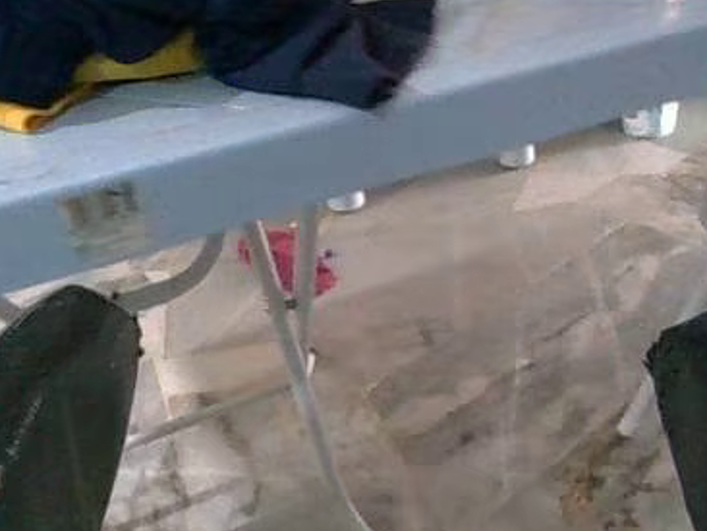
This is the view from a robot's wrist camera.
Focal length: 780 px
Hey, which is nearer the camera, point 481,20 or point 93,138? Tell me briefly. Answer: Point 93,138, by the look of it.
How far would I have to move to get from point 93,138 to point 644,464 in a straight line? [cm] Tell me briefly. Answer: That's roughly 94.7 cm.
Compared with point 644,464, is point 671,18 closer to the camera? Answer: yep
Point 163,111 is how far from point 671,18? [cm] Tell me briefly. Answer: It's about 26.3 cm.
farther from camera: point 163,111 or point 281,441? Tell me briefly. Answer: That would be point 281,441.
Estimate, in the real 3D scene, the distance from point 281,441 to point 481,20. [cm] Tell me briefly. Answer: Straight line: 83.1 cm.
I want to know how far point 507,462 is from the camera. [cm] Tell me briefly. Answer: Estimated at 109.2 cm.
